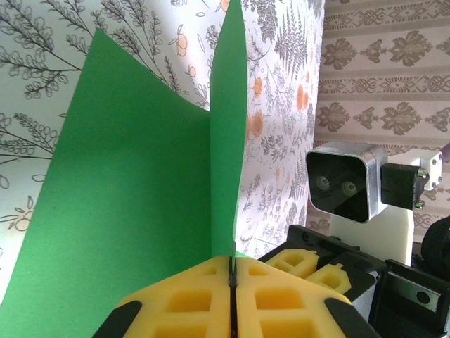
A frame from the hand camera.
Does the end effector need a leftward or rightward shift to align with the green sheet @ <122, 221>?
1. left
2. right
1

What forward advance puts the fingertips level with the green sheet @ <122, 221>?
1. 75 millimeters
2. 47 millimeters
2

